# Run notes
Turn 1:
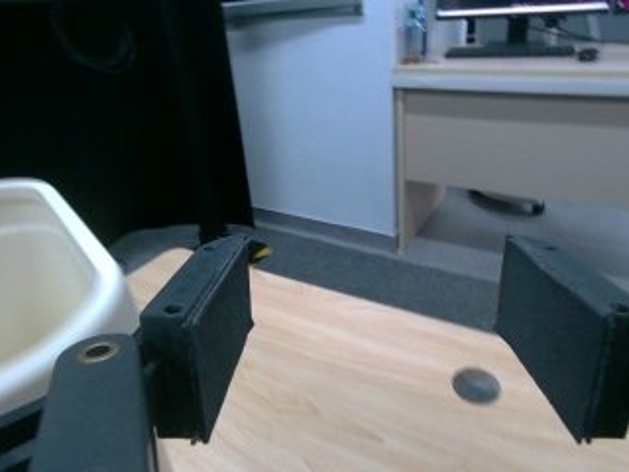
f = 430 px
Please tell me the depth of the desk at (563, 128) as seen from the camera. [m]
Approx. 1.22 m.
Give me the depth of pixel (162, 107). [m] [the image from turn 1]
Approx. 1.62 m.
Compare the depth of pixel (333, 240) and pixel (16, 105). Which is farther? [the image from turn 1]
Pixel (333, 240).
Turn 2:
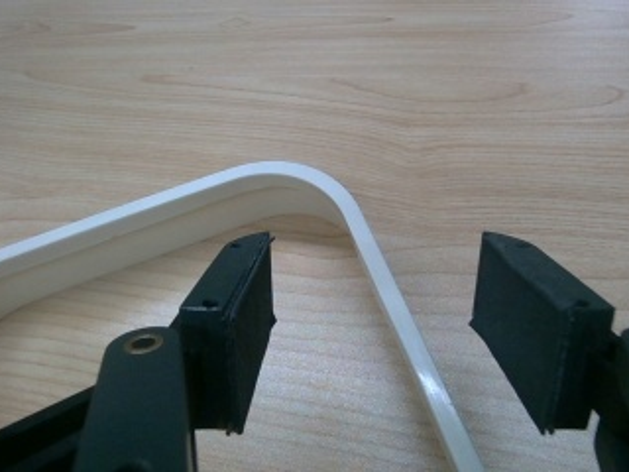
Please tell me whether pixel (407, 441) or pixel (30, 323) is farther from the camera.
Pixel (30, 323).
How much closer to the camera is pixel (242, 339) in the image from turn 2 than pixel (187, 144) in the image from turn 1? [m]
1.54 m.
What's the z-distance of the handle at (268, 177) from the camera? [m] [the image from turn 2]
Approx. 0.17 m.
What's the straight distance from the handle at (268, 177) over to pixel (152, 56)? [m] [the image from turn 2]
Approx. 0.16 m.
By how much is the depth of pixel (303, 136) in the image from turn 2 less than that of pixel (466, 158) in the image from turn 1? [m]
1.22 m.
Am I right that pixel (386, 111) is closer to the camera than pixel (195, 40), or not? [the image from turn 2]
Yep.
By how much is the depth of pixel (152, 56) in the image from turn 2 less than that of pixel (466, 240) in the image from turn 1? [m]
1.48 m.
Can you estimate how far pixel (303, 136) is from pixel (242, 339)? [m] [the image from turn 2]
Approx. 0.15 m.
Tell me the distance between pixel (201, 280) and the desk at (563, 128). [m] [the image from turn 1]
Approx. 1.40 m.
